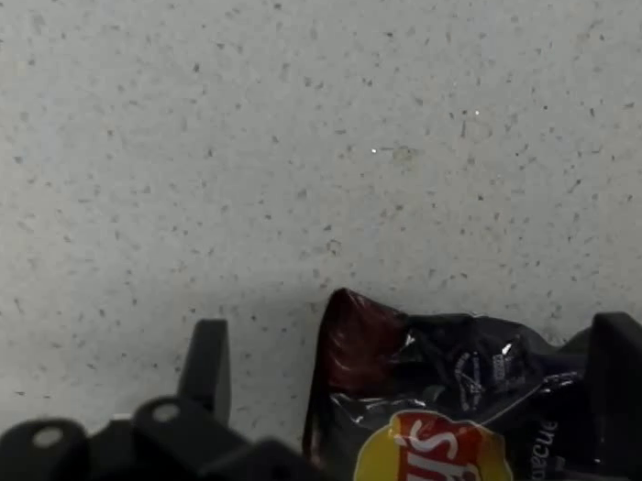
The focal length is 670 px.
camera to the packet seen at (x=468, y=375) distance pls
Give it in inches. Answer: 9.9 inches
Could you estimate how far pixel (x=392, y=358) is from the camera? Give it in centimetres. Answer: 25.1 centimetres
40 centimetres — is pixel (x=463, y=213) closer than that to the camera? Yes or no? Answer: yes
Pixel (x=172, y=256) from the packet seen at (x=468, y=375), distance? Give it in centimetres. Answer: 11.8 centimetres
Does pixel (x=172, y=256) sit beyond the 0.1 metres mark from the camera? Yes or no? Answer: yes
